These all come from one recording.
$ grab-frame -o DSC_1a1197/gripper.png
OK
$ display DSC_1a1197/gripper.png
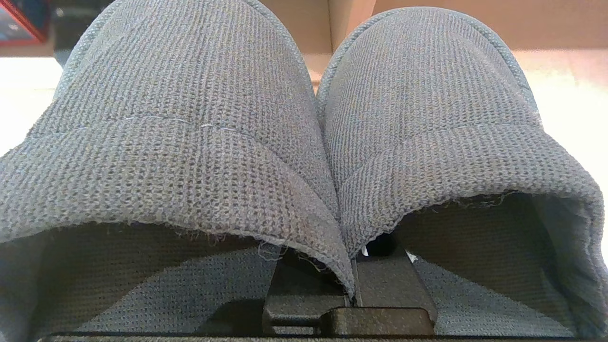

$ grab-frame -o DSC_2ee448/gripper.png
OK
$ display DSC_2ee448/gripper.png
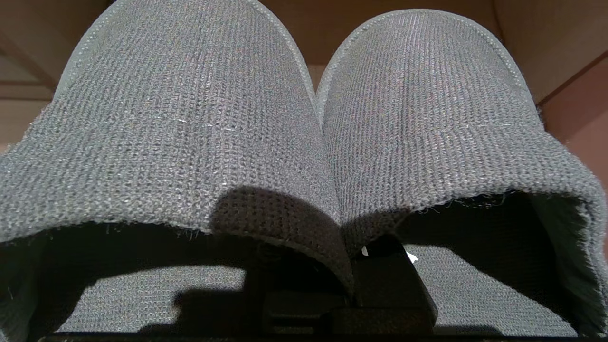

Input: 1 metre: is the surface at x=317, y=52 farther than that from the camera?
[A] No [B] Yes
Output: A
